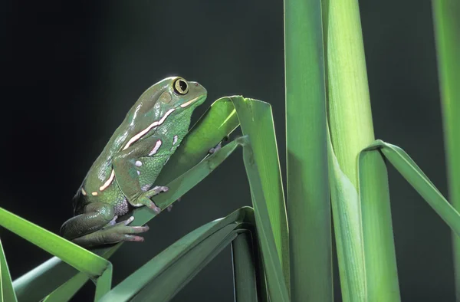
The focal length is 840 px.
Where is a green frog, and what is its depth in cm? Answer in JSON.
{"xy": [133, 164], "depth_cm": 30.7}
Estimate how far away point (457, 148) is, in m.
0.257
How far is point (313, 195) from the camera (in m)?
0.233
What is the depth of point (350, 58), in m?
0.251
